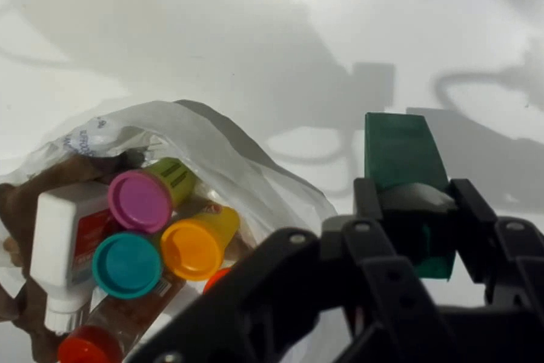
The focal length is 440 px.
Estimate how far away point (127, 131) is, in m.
0.326
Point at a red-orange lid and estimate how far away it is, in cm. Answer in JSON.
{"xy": [90, 345], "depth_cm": 32.5}
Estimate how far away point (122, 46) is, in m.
0.361
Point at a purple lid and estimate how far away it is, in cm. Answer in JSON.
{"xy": [139, 195], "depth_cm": 34.3}
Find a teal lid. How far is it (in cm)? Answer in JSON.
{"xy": [128, 260], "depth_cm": 33.8}
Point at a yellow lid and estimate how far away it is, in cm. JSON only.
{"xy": [192, 251], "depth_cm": 35.0}
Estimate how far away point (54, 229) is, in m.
0.328
